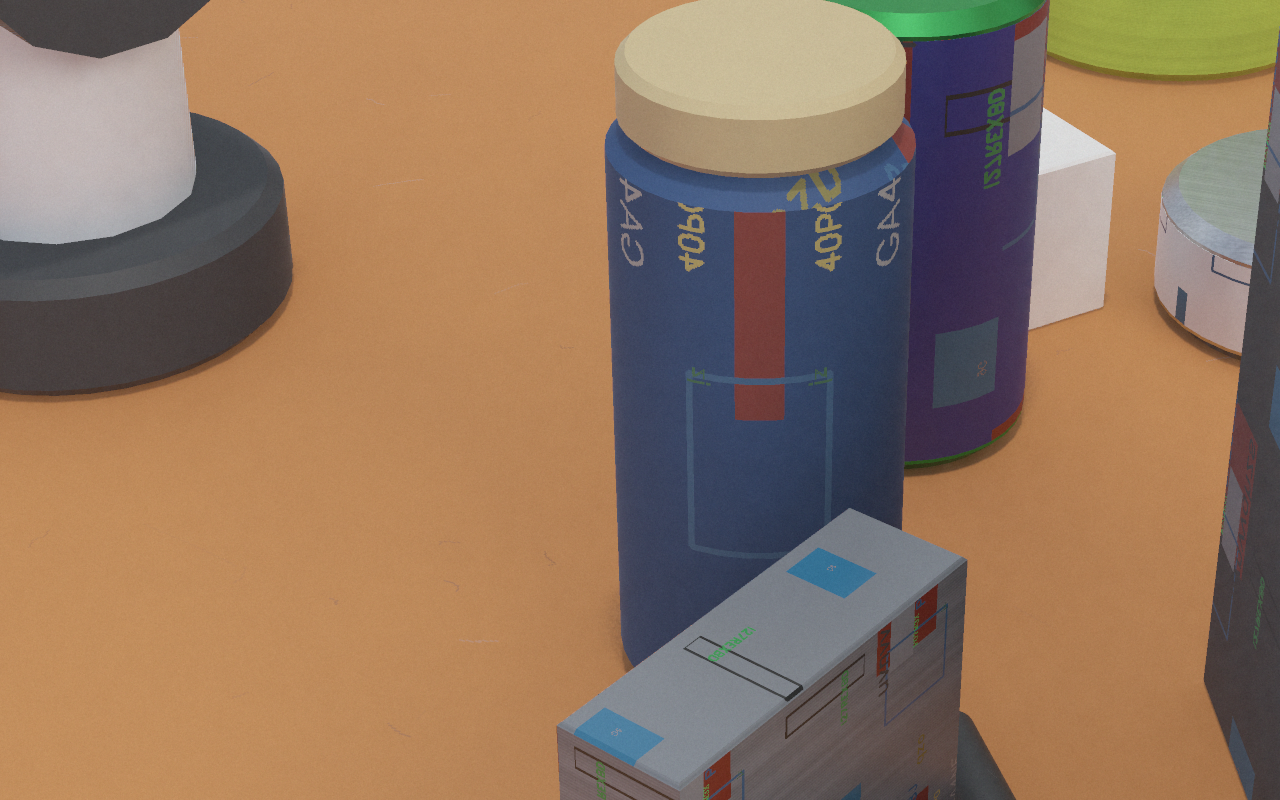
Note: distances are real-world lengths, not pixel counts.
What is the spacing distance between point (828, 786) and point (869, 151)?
121 millimetres

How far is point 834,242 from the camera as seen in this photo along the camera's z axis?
48.9cm

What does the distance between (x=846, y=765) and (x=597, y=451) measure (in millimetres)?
197

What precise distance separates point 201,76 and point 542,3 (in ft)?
0.406

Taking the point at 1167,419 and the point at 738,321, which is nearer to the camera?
the point at 738,321

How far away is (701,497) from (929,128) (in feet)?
0.381

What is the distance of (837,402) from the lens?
0.509 meters

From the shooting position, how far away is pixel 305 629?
0.586 m

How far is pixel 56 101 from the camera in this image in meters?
0.654

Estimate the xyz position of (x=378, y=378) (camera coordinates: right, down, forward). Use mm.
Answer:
(-69, -6, 680)

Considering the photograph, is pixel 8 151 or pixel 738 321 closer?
pixel 738 321

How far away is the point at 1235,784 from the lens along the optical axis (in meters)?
0.533

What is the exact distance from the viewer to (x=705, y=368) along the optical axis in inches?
19.82

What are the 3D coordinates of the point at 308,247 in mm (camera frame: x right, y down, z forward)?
(-96, -44, 743)

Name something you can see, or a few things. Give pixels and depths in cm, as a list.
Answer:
- jar (753, 294): 49.2 cm

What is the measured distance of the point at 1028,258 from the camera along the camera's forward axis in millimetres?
624

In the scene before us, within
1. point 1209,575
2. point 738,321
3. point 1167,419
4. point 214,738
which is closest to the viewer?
point 738,321

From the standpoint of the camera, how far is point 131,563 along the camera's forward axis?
610mm
